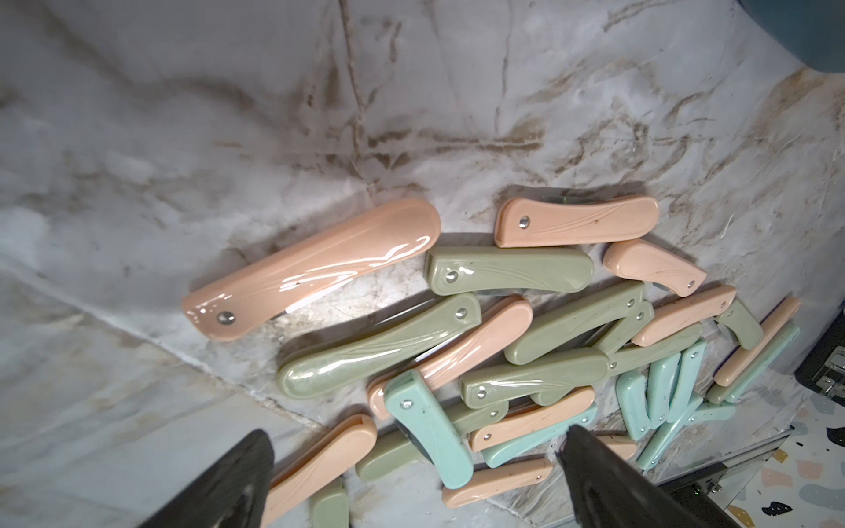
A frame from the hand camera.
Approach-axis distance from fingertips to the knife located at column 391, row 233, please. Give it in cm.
4.7 centimetres.
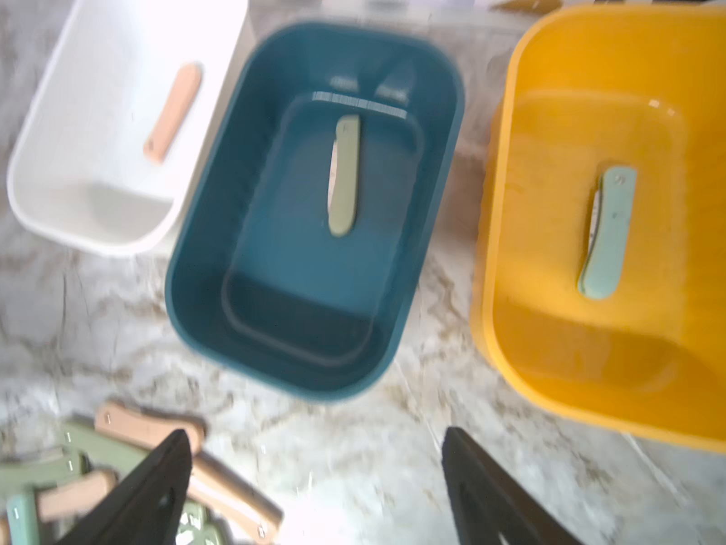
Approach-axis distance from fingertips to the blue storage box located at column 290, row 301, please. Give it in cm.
16.1 centimetres.
